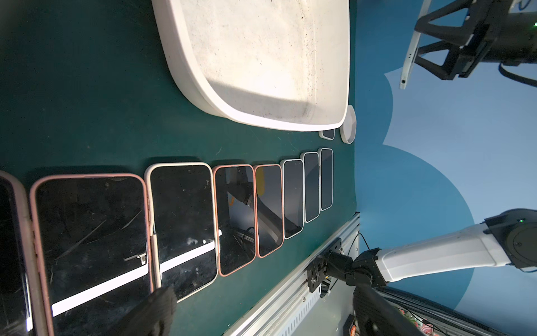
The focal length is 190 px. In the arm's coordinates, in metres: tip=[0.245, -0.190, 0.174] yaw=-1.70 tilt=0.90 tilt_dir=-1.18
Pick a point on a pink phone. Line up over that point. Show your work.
Pink phone: at (233, 177)
Going straight down, the gripper lands at: (156, 222)
Gap right in the image ≈ 0.103 m
Gap up in the image ≈ 0.039 m
Image right, in the arm's axes = (cos(yaw), sin(yaw)) = (cos(-1.70), sin(-1.70)) = (-0.129, -0.992)
Image up, in the arm's axes = (-sin(yaw), cos(yaw)) = (0.992, -0.129)
Move = gap right × image right + gap up × image up = 0.103 × (-0.129, -0.992) + 0.039 × (0.992, -0.129) = (0.025, -0.107) m
Goal = tip + move = (0.245, -0.190) + (0.025, -0.107) = (0.270, -0.297) m
Length of the move = √(0.025² + (-0.107)²) = 0.110 m
Already lined up (within 0.02 m)? 0.110 ≥ 0.02, so no
